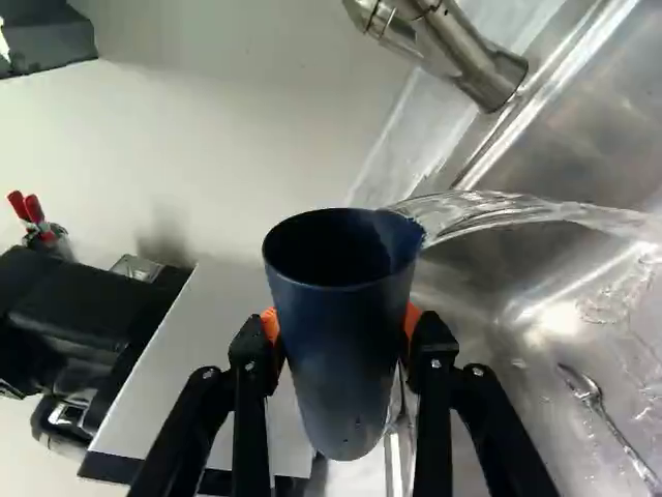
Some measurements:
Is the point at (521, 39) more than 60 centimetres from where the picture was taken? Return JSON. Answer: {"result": false}
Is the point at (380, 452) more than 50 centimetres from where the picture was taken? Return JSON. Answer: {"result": false}
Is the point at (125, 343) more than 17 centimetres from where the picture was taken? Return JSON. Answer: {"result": true}
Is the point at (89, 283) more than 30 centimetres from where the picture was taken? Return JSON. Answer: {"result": true}
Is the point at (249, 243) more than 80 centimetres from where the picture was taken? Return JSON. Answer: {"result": false}
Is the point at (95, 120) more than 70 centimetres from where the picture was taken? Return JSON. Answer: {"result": false}
